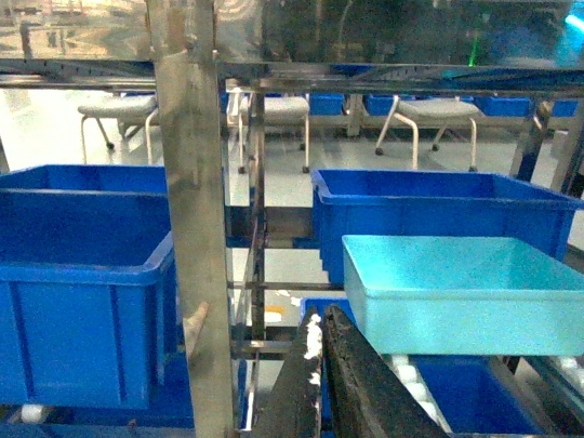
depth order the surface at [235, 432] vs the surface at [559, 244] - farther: The surface at [559, 244].
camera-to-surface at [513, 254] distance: 791 mm.
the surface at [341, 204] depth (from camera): 789 mm.
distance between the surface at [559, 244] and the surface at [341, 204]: 419 mm.
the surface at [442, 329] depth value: 584 mm.
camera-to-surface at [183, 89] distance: 273 mm.
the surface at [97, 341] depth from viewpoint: 437 mm.
